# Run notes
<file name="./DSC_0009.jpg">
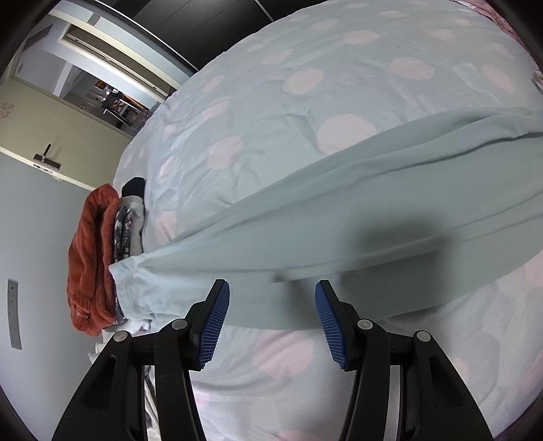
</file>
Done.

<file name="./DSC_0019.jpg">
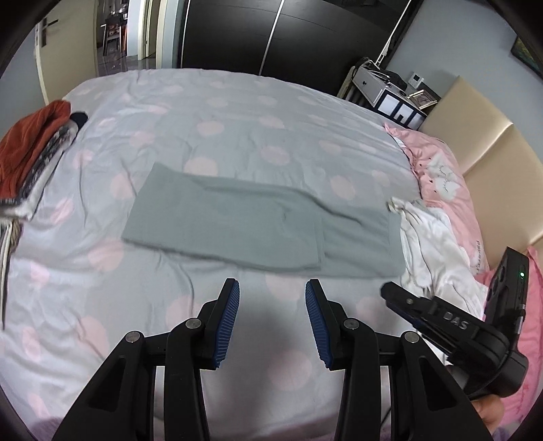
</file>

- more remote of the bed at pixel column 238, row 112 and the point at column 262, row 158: the bed at pixel column 238, row 112
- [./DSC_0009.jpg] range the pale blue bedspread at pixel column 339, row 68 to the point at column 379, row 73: 6.4 centimeters
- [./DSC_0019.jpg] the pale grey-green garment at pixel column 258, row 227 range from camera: 35.3 centimeters
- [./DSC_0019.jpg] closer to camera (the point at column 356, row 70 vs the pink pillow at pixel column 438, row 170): the pink pillow at pixel column 438, row 170
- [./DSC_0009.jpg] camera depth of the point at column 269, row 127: 26.7 centimeters
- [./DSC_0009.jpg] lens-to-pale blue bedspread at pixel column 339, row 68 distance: 23.4 centimeters
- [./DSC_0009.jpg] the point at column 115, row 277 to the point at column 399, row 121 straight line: 49.8 centimeters
